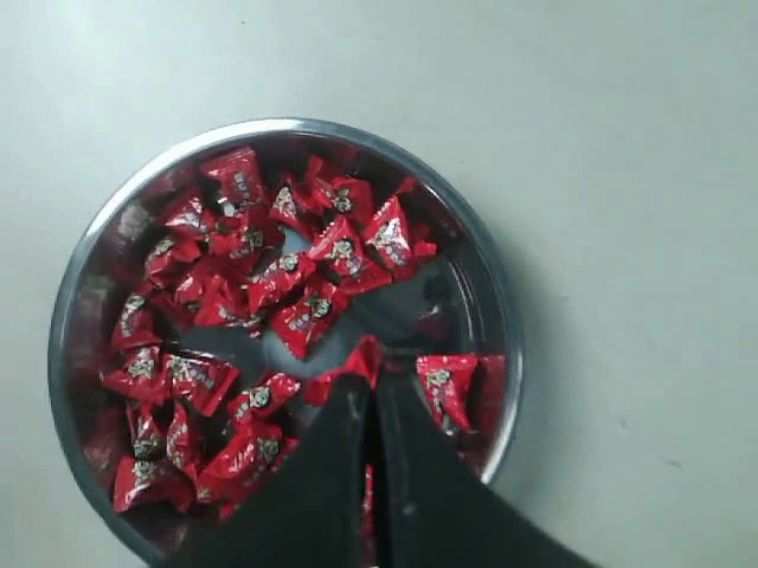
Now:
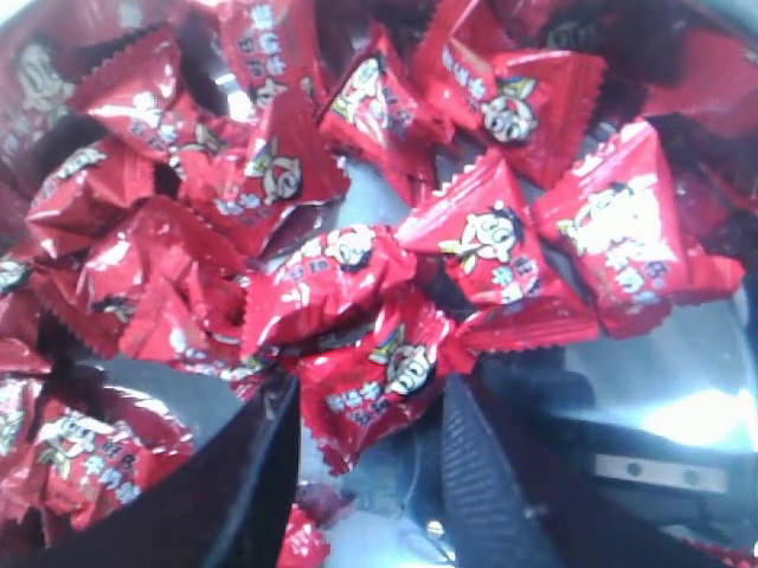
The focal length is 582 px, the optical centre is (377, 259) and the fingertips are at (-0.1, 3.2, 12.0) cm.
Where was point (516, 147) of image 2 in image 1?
[348, 213]
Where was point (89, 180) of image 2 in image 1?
[172, 253]
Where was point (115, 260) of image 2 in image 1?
[189, 285]
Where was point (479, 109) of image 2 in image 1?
[330, 201]
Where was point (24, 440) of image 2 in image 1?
[157, 371]
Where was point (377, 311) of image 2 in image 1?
[304, 287]
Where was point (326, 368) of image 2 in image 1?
[287, 313]
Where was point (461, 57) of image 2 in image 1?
[320, 183]
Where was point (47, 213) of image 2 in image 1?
[156, 270]
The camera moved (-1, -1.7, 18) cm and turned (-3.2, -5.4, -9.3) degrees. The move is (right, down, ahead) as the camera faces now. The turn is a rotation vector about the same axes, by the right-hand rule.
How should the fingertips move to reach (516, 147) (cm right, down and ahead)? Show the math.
Same point in image 1: (348, 213)
Lens distortion: small
Without the rotation = (348, 213) rotated by (3.2, 5.4, 9.3) degrees = (413, 181)
Parallax in x = 413 - 516 = -103 px
Pixels from centre = 413 - 377 = 36 px
Depth = (focal length * move right - pixels from centre * move ahead) / parallax = (582 * (-1) - 36 * 18) / (-103) = (-582 - 648) / (-103) = -1230 / (-103) = 11.9 cm
Right of the camera = (x - centre x) * depth / focal length = (516 - 377) * 11.9 / 582 = 2.8 cm
Down from the camera = (y - centre y) * depth / focal length = (147 - 259) * 11.9 / 582 = -2.3 cm
From the fingertips = (right, down, depth) - fingertips = (2.8, -2.3, 11.9) - (-0.1, 3.2, 12.0) = (2.9, -5.5, -0.1) cm
Between the fingers? no
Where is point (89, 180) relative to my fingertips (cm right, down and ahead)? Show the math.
Same point in image 1: (172, 253)
Lens distortion: small
Without the rotation = (172, 253) rotated by (3.2, 5.4, 9.3) degrees = (237, 193)
Parallax in x = 237 - 89 = 148 px
Pixels from centre = 237 - 377 = -140 px
Depth = (focal length * move right - pixels from centre * move ahead) / parallax = (582 * (-1) - (-140) * 18) / 148 = (-582 - (-2520)) / 148 = 1938 / 148 = 13.1 cm
Right of the camera = (x - centre x) * depth / focal length = (89 - 377) * 13.1 / 582 = -6.5 cm
Down from the camera = (y - centre y) * depth / focal length = (180 - 259) * 13.1 / 582 = -1.8 cm
From the fingertips = (right, down, depth) - fingertips = (-6.5, -1.8, 13.1) - (-0.1, 3.2, 12.0) = (-6.4, -5.0, 1.1) cm
Between the fingers? no
